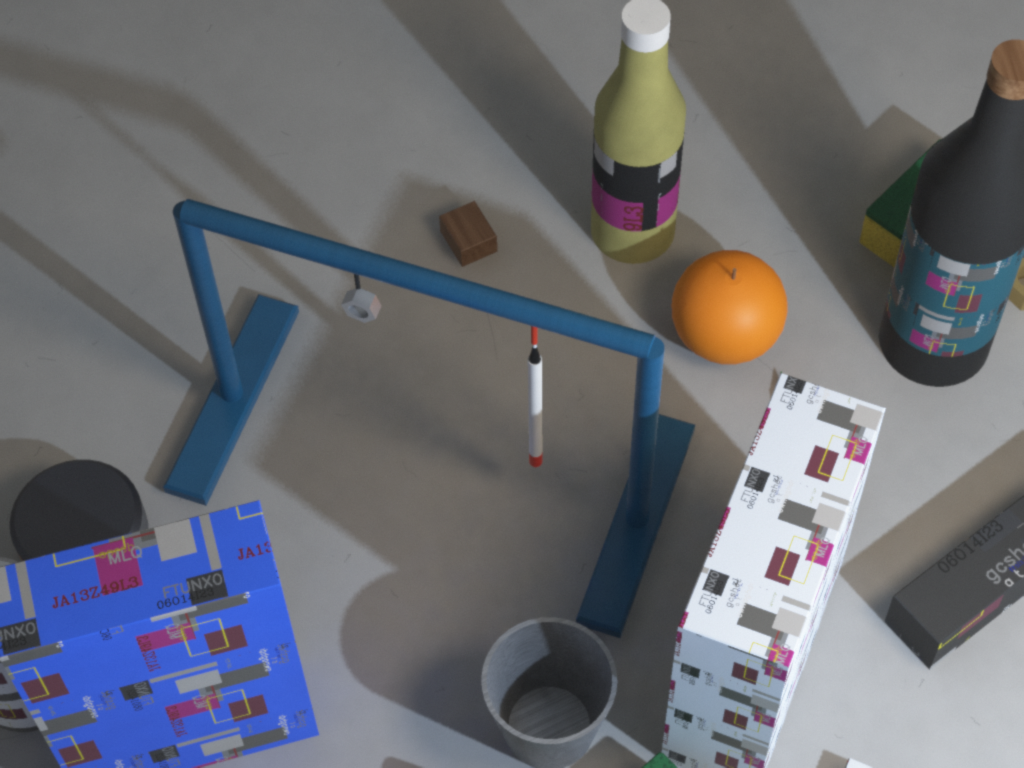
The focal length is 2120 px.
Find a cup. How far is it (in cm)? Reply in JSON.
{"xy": [549, 689], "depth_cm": 132.5}
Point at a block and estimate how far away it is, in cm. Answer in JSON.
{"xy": [468, 233], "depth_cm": 148.0}
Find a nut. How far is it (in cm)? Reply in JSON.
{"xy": [361, 305], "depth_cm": 124.6}
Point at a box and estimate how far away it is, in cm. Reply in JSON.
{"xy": [768, 577], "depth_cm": 114.5}
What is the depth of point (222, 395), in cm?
142.0
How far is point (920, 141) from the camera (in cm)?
154.1
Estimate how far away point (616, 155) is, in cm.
138.8
